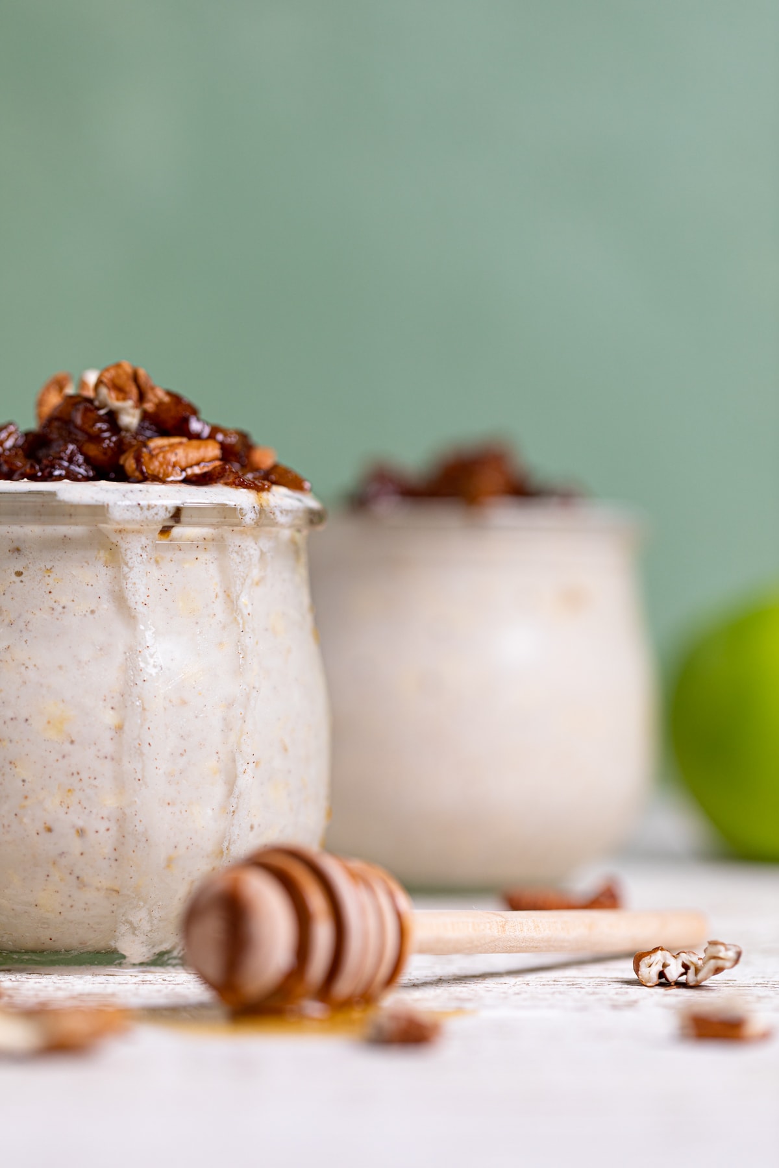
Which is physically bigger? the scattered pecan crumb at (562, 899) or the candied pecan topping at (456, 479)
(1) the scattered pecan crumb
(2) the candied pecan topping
(2)
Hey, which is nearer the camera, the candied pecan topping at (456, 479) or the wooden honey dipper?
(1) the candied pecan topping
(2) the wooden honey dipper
(2)
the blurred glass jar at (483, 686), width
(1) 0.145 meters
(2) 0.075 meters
(2)
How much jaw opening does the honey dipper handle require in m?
0.007 meters
